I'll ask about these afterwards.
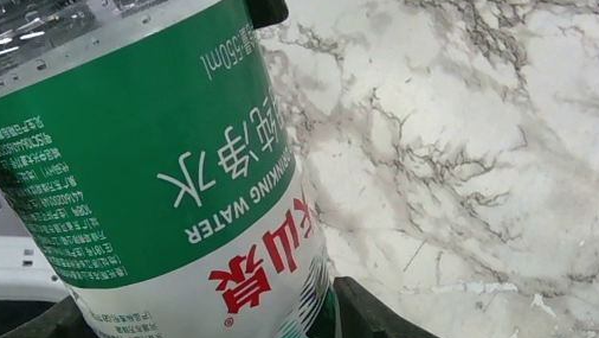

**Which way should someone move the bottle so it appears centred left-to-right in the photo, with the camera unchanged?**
Right.

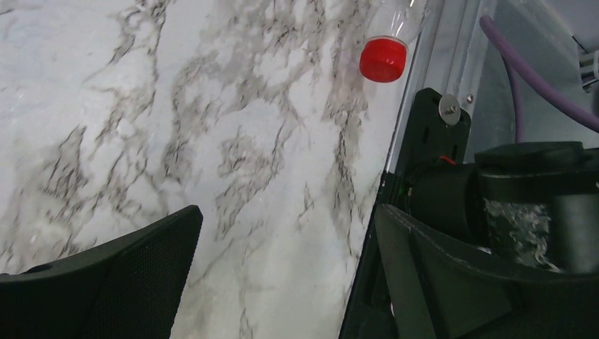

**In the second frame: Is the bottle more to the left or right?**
Right.

